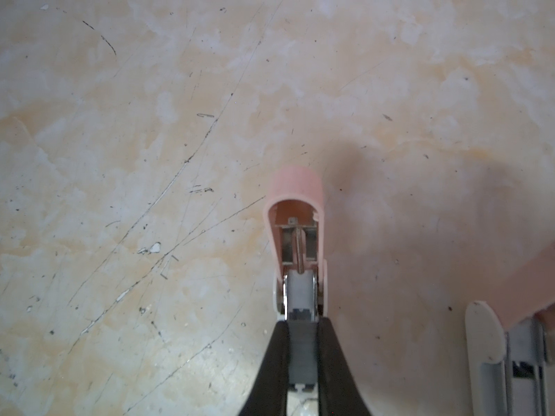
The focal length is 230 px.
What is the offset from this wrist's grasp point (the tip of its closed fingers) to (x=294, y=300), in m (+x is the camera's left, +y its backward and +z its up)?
(-0.001, -0.018, 0.007)

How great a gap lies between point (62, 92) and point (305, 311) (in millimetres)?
235

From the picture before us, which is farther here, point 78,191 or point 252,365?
point 78,191

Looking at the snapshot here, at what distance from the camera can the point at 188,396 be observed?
140 millimetres

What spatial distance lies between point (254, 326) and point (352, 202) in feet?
0.30

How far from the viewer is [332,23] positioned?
0.17m

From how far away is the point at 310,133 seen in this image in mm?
154

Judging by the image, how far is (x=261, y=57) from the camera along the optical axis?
170 mm

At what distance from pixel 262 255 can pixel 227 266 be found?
0.075 feet

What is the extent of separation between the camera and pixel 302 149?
6.00 inches

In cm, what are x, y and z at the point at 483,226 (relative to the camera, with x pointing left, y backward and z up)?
(-12.1, -12.6, -1.0)

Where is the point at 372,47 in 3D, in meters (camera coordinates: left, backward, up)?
(-0.067, -0.156, 0.106)

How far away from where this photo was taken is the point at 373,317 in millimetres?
129

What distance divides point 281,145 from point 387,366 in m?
0.14

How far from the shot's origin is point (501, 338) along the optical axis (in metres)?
0.10

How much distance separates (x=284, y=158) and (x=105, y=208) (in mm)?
126

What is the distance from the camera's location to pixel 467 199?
129 millimetres

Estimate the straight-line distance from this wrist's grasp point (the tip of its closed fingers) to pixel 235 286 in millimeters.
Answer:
60

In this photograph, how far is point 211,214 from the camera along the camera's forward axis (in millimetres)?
156

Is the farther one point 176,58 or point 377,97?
point 176,58

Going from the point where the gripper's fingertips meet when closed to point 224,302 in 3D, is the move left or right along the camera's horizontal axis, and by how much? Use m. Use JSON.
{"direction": "left", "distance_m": 0.039}

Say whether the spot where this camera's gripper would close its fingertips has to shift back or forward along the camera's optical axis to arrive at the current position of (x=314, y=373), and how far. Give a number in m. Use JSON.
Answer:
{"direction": "back", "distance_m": 0.026}

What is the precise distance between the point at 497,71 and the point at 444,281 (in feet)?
0.44

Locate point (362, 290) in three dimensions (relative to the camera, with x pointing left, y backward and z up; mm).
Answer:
(-50, -132, -45)
